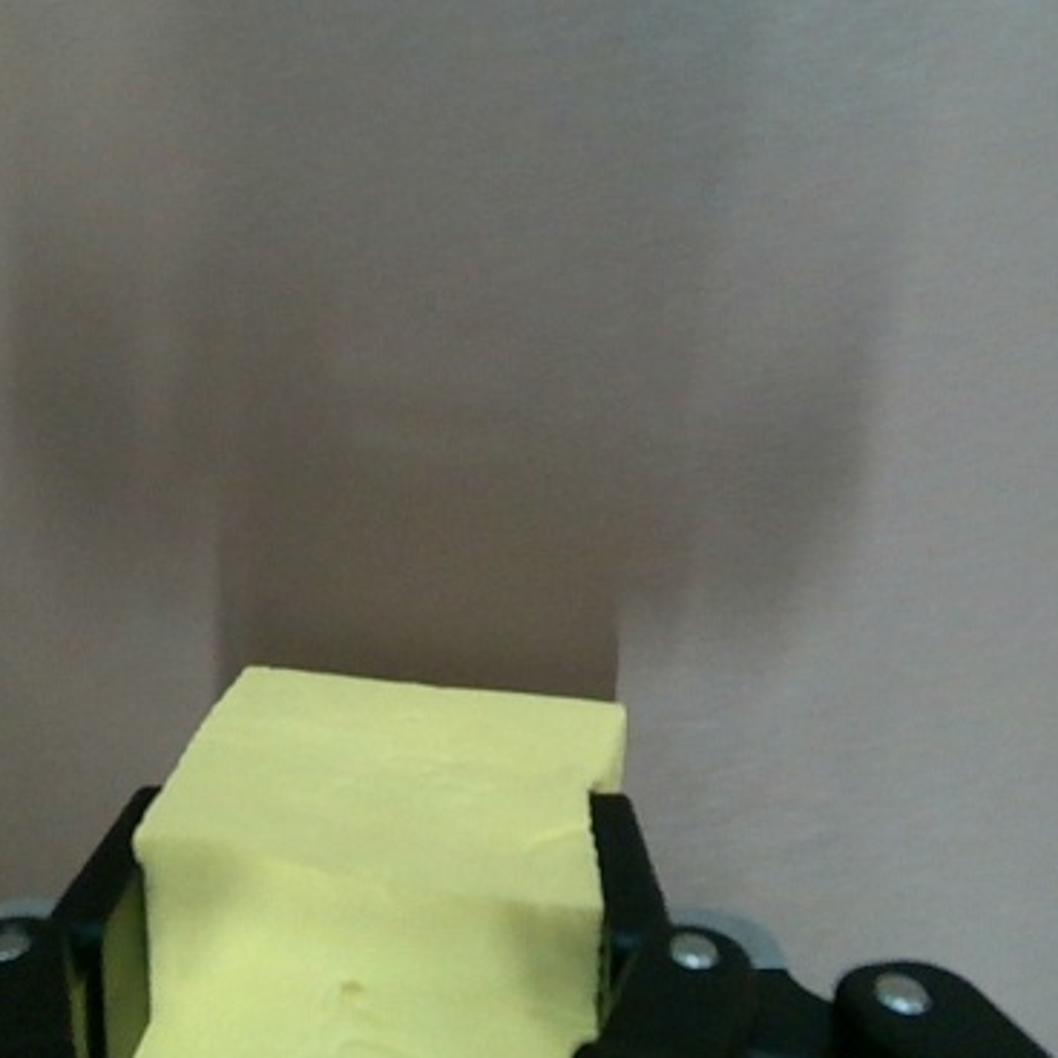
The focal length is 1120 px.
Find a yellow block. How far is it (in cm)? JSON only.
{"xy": [375, 895], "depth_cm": 12.6}
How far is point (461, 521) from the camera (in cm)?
19.1
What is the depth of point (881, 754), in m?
0.186
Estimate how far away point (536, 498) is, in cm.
18.9
